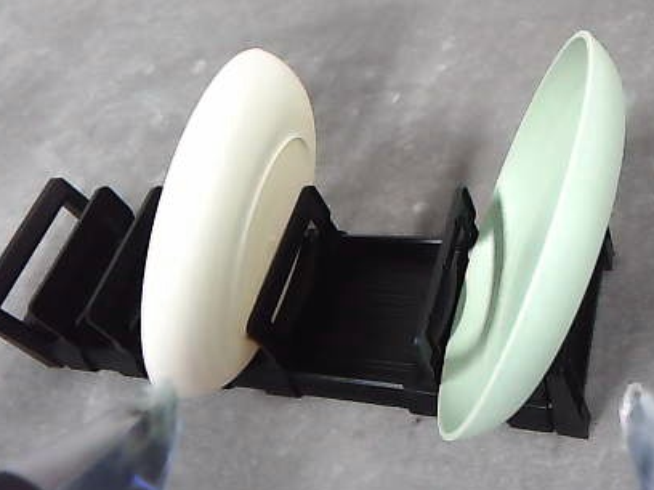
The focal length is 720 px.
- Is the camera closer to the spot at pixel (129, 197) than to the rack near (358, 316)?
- no
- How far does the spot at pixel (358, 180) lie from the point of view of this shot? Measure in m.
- 0.545 m or so.
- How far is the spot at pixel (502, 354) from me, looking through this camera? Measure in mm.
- I'd estimate 255 mm.
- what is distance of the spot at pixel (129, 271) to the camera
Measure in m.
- I'd estimate 0.494 m.
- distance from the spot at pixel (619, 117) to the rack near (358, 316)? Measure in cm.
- It comes to 24.2 cm.
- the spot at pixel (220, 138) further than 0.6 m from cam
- no
